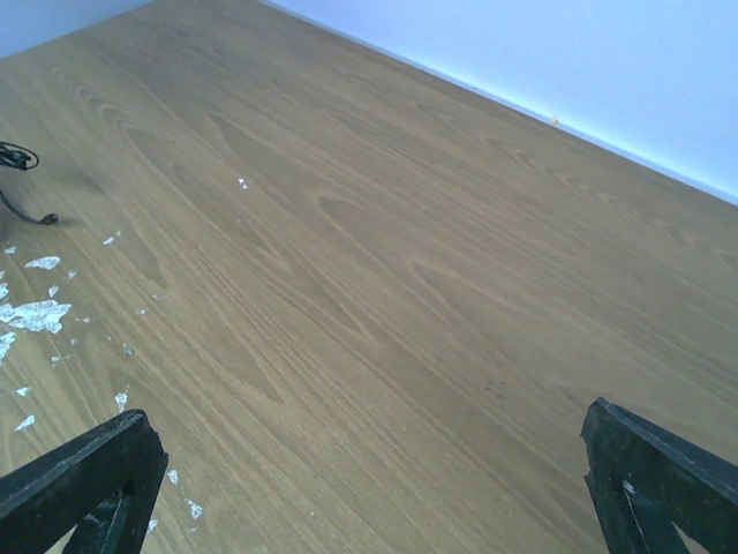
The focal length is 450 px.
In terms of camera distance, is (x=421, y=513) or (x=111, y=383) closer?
(x=421, y=513)

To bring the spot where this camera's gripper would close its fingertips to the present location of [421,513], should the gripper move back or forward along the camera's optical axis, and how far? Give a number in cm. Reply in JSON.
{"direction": "forward", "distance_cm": 14.9}

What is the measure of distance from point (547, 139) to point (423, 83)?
15.7cm

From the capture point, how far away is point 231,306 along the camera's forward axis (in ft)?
1.096

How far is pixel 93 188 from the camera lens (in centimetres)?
42.3

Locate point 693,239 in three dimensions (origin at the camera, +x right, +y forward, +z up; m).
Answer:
(0.254, 0.352, 0.031)

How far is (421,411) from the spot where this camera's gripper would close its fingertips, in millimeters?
192

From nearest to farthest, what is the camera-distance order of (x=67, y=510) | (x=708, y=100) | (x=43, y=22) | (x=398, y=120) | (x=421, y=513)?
(x=67, y=510)
(x=421, y=513)
(x=708, y=100)
(x=398, y=120)
(x=43, y=22)

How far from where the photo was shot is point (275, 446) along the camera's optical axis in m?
0.270

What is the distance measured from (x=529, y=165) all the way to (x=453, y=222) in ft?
0.339

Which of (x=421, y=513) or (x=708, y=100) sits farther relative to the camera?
(x=708, y=100)

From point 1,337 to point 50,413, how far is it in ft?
0.278

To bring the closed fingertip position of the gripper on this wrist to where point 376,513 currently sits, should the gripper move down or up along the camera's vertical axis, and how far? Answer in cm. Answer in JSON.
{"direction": "down", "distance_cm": 9.5}

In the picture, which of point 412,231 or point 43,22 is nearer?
point 412,231

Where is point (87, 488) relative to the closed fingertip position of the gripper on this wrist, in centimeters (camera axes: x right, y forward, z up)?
(-4.7, -2.3, -0.1)

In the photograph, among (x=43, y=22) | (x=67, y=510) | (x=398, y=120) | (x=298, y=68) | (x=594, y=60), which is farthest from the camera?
(x=43, y=22)

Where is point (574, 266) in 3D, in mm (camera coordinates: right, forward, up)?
(155, 342, 10)

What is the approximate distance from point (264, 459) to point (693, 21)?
0.434m

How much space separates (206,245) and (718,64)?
0.425m

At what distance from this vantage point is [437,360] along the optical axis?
299mm

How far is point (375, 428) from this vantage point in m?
0.274

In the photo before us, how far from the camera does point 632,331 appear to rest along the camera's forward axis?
0.306m

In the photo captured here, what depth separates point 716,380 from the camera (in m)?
0.282

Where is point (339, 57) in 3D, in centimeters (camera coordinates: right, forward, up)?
(-3.9, 55.4, 27.3)

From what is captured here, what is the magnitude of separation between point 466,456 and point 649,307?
17.3 centimetres

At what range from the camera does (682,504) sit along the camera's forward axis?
6.5 centimetres

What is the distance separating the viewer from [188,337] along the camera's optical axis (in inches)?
12.56
